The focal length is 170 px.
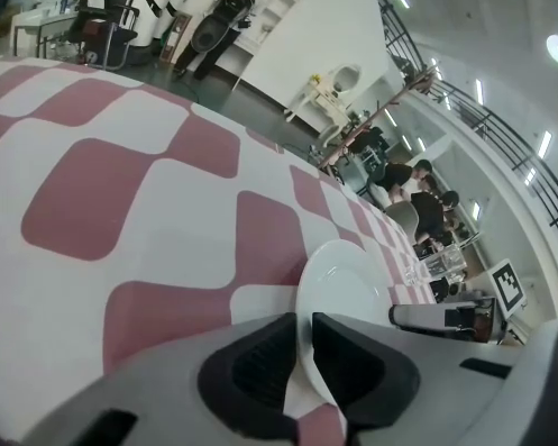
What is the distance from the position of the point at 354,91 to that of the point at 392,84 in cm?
266.7

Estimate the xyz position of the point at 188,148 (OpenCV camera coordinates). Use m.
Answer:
(-0.081, -0.065, 0.138)

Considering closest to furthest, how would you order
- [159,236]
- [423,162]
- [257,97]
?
[159,236] → [423,162] → [257,97]

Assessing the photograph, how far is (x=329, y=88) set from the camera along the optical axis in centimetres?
264.3

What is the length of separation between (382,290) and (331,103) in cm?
334.1

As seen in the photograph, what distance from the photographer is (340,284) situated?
14.1 centimetres

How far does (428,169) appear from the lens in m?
1.628

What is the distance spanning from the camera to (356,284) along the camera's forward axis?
0.149m

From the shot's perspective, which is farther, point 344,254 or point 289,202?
point 289,202

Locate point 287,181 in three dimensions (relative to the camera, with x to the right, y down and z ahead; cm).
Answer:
(1.0, -5.1, 20.7)

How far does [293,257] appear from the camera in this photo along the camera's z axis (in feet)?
0.474

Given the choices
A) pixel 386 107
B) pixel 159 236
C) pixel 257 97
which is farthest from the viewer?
pixel 257 97

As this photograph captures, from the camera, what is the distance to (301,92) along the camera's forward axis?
9.035 feet

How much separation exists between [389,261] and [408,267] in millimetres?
108

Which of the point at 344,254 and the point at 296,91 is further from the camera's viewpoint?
the point at 296,91

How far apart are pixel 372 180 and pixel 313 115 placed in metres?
2.072

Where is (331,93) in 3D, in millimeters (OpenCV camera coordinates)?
(924, -2482, 2708)

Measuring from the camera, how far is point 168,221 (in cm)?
9.9

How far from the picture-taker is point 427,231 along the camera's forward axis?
1257 millimetres

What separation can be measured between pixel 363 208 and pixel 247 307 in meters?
0.330

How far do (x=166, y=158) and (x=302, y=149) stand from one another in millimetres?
2669

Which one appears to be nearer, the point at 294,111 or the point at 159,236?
the point at 159,236

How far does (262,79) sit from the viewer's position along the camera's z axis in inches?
97.60
